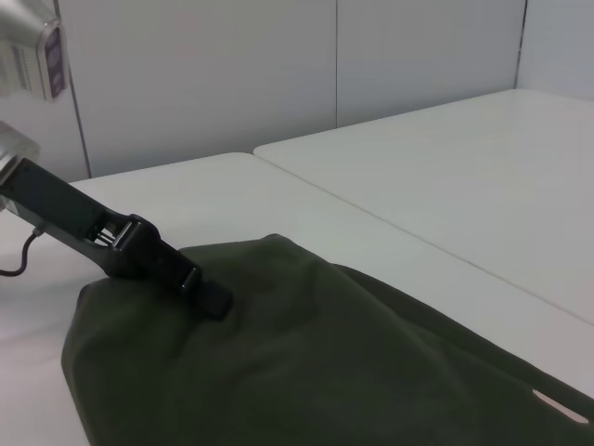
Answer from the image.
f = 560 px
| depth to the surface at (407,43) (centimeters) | 95.8 |
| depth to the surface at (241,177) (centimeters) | 71.4 |
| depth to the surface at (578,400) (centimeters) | 33.1 |
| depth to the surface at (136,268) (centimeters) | 43.5 |
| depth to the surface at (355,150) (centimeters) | 80.2 |
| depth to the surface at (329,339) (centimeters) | 38.8 |
